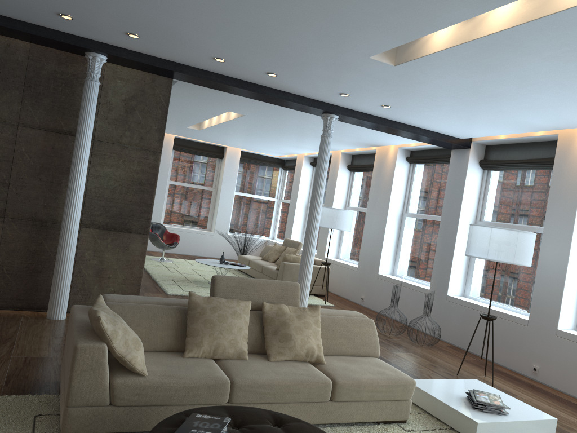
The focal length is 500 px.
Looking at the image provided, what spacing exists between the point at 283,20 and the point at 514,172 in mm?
4708

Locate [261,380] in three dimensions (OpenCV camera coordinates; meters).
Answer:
(-0.19, 1.12, 3.43)

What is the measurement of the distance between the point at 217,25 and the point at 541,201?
4887 millimetres

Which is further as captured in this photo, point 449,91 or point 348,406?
point 449,91

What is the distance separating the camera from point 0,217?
5.37 metres

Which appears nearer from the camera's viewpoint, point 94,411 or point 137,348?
point 94,411

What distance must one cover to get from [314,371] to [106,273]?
3.18 meters

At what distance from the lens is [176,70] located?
18.4ft

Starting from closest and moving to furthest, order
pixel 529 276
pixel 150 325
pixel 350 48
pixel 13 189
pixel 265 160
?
pixel 150 325
pixel 350 48
pixel 13 189
pixel 529 276
pixel 265 160

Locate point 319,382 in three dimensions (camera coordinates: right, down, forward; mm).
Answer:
(222, 1197, 3605)

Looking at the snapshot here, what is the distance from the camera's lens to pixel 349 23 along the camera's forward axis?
3726 mm

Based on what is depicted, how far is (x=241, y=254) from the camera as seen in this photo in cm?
1241

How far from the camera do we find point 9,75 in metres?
5.31

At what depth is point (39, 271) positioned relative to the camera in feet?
18.3

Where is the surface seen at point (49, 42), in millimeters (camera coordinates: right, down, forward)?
(-2482, -1810, 5185)

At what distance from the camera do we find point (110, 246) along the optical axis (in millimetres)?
5856

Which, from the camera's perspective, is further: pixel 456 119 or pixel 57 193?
pixel 456 119

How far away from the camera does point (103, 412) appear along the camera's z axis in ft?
9.83

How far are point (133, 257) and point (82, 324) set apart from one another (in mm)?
2714

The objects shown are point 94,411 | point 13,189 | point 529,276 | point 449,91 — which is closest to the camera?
point 94,411

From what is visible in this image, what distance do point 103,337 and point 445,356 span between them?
484 cm

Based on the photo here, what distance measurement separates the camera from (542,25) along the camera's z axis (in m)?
3.25

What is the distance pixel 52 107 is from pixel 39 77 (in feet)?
1.12
